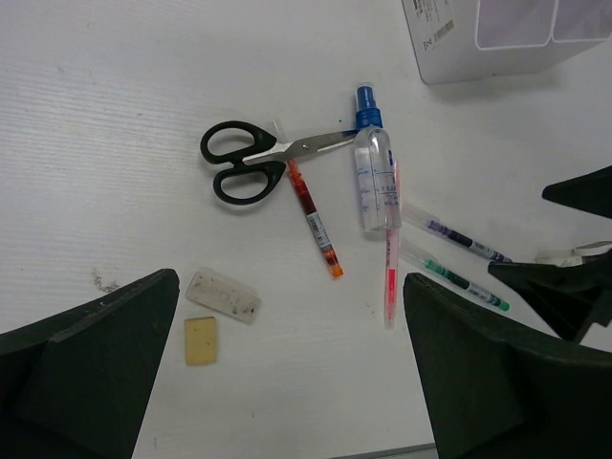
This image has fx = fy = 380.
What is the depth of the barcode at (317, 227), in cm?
30.8
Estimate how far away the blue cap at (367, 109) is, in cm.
34.4
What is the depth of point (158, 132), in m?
0.283
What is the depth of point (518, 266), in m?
0.272
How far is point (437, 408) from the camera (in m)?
0.112
